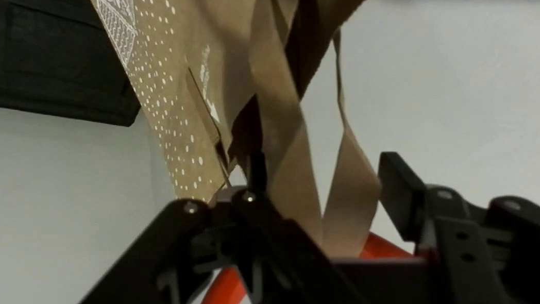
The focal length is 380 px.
Tell me the distance between the camera and point x=81, y=77.
a) 0.357 m
b) 0.616 m
c) 1.832 m
d) 1.062 m

d)

what depth is point x=370, y=130 at
a) 0.328 m
b) 1.050 m
c) 0.587 m
d) 0.183 m

c)

Is the camera more than 2 m away from point x=153, y=183?
a) No
b) Yes

a)

Estimate the distance that separates point x=153, y=183 and point x=144, y=151.
a) 0.308 m
b) 0.146 m
c) 0.069 m
d) 0.033 m

b)

Quick one: point x=144, y=151 or point x=27, y=243, which is farther out from the camera?
a) point x=27, y=243
b) point x=144, y=151

b)

